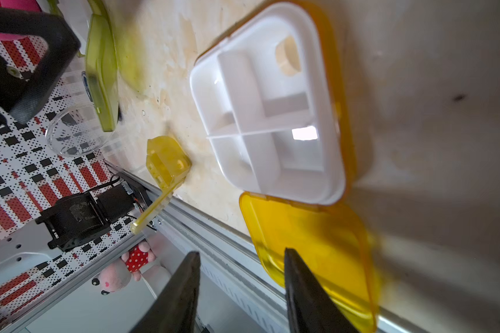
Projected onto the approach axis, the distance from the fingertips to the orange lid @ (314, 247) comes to 1.2 centimeters.
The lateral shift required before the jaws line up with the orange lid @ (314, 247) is 4.1 centimeters right.
